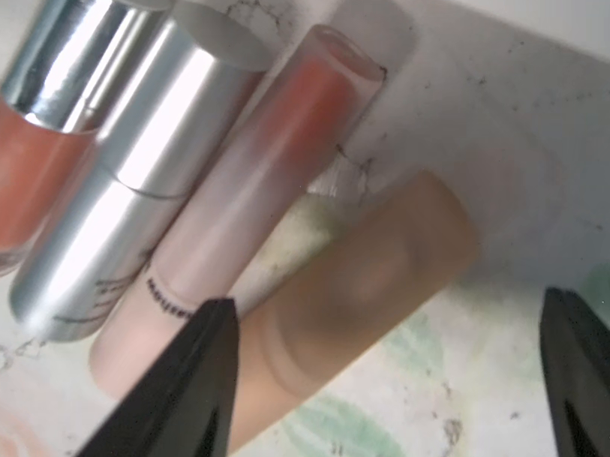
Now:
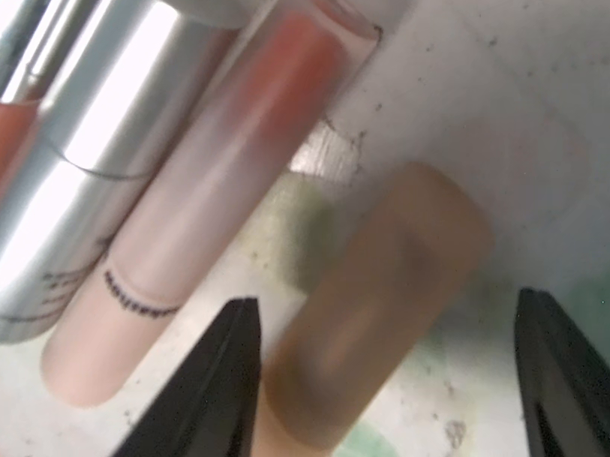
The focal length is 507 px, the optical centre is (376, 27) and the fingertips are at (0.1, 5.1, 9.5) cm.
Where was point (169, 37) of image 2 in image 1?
[206, 78]
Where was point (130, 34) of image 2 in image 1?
[175, 76]
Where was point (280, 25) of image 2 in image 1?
[300, 68]
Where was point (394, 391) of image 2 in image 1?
[398, 391]
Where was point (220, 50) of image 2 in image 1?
[249, 89]
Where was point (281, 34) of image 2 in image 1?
[301, 76]
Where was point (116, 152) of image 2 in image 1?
[160, 175]
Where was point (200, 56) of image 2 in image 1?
[232, 94]
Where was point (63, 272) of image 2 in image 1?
[111, 280]
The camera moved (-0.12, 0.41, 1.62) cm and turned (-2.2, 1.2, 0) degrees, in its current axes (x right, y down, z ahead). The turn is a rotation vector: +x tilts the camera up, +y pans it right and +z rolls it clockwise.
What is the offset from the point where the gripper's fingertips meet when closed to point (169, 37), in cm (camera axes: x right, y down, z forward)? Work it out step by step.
Same point in image 1: (206, 78)
Lens distortion: small
Corrected for the turn = (206, 78) rotated by (2.2, -1.2, 0) degrees = (195, 59)
Disparity in x = 195 - 169 = 26 px
Pixels from centre = 195 - 376 = -181 px
Depth = (focal length × move right - pixels from centre × move ahead) / disparity = (507 × (-0.12) - (-181) × 1.62) / 26 = (-60.84 - (-293.22)) / 26 = 232.38 / 26 = 8.9 cm
Right of the camera = (x - centre x) × depth / focal length = (169 - 376) × 8.9 / 507 = -3.6 cm
Down from the camera = (y - centre y) × depth / focal length = (37 - 27) × 8.9 / 507 = 0.2 cm
From the fingertips = (right, down, depth) - fingertips = (-3.6, 0.2, 8.9) - (0.1, 5.1, 9.5) = (-3.7, -4.9, -0.6) cm
Between the fingers? no
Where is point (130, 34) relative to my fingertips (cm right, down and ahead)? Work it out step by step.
Same point in image 1: (175, 76)
Lens distortion: small
Corrected for the turn = (175, 76) rotated by (2.2, -1.2, 0) degrees = (163, 57)
Disparity in x = 163 - 130 = 33 px
Pixels from centre = 163 - 376 = -213 px
Depth = (focal length × move right - pixels from centre × move ahead) / disparity = (507 × (-0.12) - (-213) × 1.62) / 33 = (-60.84 - (-345.06)) / 33 = 284.22 / 33 = 8.6 cm
Right of the camera = (x - centre x) × depth / focal length = (130 - 376) × 8.6 / 507 = -4.2 cm
Down from the camera = (y - centre y) × depth / focal length = (34 - 27) × 8.6 / 507 = 0.1 cm
From the fingertips = (right, down, depth) - fingertips = (-4.2, 0.1, 8.6) - (0.1, 5.1, 9.5) = (-4.3, -5.0, -0.9) cm
Between the fingers? no
